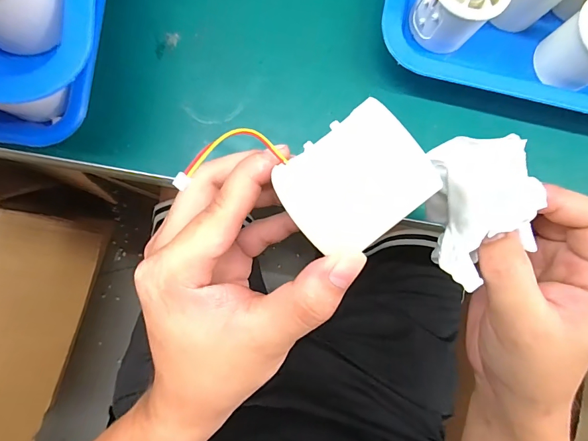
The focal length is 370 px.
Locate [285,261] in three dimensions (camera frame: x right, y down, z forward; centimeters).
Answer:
(-2.1, 10.7, 99.7)

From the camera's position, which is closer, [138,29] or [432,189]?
[432,189]

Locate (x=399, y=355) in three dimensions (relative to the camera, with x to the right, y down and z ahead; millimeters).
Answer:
(128, 162, 448)

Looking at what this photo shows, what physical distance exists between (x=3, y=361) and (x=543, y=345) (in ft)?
2.446

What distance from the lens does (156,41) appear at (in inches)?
11.11

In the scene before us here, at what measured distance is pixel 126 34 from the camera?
279 mm

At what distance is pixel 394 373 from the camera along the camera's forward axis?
44.4 centimetres

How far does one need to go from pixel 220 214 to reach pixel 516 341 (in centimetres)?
14.9

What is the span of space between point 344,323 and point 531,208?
351 millimetres

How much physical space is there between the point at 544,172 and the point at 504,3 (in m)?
0.140

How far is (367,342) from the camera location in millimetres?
469

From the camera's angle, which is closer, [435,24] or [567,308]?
[567,308]

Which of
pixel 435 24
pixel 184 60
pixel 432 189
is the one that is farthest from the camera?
pixel 184 60

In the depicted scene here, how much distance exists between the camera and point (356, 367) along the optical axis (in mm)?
456

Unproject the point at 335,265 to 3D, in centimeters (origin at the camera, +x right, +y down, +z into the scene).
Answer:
(1.7, 1.8, 14.8)

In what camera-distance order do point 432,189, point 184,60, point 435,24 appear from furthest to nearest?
1. point 184,60
2. point 435,24
3. point 432,189

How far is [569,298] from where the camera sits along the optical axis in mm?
175

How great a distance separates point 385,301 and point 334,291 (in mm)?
344

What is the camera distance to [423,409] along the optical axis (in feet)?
1.363

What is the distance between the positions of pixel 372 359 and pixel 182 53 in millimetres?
393

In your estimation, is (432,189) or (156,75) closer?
(432,189)

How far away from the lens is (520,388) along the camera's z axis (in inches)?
7.39

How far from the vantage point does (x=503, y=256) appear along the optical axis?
17.3 cm
